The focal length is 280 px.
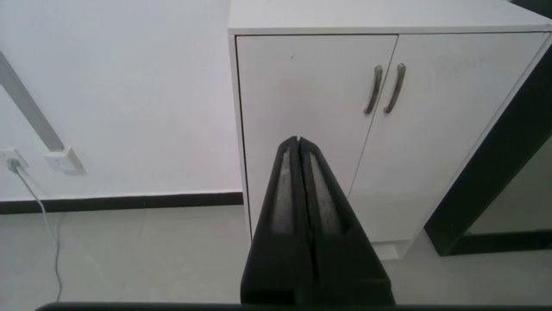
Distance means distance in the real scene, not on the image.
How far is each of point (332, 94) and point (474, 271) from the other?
0.838 metres

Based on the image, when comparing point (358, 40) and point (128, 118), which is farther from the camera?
point (128, 118)

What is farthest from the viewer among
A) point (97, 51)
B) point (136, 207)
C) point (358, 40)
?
point (136, 207)

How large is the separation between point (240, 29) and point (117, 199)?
83.0 cm

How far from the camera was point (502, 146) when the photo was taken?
2.087 feet

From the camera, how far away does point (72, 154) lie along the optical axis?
0.806m

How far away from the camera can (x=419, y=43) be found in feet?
1.309

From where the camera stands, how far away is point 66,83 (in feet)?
2.184

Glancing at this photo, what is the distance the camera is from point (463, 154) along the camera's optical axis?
564mm

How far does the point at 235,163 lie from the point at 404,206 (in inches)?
19.29

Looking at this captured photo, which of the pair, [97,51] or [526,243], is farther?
[526,243]

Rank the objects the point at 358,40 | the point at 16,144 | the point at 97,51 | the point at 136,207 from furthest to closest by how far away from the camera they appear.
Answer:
the point at 136,207
the point at 16,144
the point at 97,51
the point at 358,40

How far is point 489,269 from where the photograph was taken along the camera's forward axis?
0.893 metres

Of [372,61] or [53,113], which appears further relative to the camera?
[53,113]

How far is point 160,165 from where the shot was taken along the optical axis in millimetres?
871

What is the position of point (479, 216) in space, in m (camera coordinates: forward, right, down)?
(0.713, 0.519, 0.147)

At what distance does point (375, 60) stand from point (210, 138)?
52.6 centimetres

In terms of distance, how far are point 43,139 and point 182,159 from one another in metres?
0.358

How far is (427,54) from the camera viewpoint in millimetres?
411

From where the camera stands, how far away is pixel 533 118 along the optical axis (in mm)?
564

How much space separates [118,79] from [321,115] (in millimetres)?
504

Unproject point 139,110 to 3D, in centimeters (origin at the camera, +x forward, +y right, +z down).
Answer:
(73.0, -35.1, -12.5)

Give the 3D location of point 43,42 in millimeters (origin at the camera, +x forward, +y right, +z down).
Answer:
(600, -494, -247)
